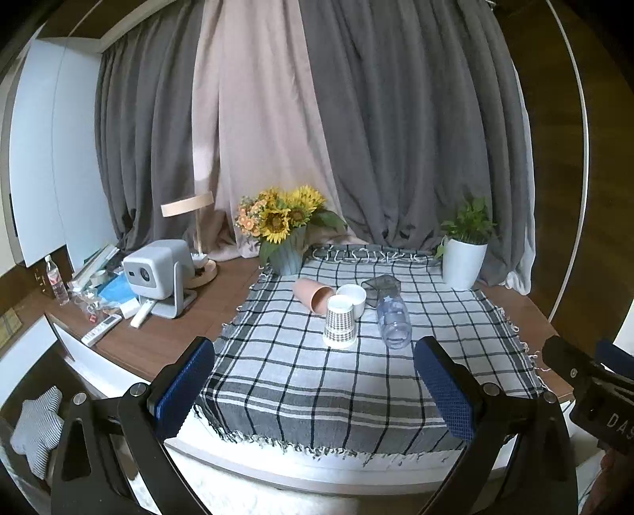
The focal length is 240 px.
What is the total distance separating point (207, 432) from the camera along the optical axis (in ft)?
1.302

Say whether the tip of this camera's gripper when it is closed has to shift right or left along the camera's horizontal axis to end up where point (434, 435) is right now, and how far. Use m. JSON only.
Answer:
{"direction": "right", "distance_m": 0.204}

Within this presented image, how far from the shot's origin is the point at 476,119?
0.497 metres

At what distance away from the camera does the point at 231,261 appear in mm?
900

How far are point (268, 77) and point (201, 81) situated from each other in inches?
10.01

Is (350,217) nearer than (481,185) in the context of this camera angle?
No

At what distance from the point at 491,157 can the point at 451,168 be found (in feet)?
0.477

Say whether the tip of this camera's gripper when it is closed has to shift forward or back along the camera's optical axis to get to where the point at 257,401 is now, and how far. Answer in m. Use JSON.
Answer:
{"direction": "forward", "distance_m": 0.228}

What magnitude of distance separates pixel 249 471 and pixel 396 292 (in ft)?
1.987

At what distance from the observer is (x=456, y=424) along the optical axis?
62mm

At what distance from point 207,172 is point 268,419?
2.608 ft

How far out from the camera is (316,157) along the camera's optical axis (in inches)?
28.87

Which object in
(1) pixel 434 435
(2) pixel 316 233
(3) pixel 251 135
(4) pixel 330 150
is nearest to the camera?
(1) pixel 434 435

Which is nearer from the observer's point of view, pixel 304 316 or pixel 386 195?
pixel 304 316

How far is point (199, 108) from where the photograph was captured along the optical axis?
649 mm

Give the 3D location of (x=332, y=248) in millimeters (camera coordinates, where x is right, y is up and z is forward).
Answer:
(62, 72, 847)

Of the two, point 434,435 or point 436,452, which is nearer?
point 434,435

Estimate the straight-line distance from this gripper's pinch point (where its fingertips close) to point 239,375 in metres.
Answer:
0.352

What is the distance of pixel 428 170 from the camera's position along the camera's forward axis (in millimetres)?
634

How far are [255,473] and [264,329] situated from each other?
398mm

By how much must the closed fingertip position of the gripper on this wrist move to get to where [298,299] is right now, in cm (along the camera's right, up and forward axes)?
(-4.1, -4.2, 48.4)

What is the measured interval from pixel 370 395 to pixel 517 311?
519mm

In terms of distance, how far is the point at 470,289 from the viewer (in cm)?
63.0

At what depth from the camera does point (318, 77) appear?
615 millimetres

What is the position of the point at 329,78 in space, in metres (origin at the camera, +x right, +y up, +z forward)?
(0.049, 0.595, 0.590)

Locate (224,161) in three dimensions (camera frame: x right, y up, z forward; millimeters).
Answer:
(-308, 369, 739)

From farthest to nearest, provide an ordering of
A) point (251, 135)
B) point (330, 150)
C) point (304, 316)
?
point (330, 150)
point (251, 135)
point (304, 316)
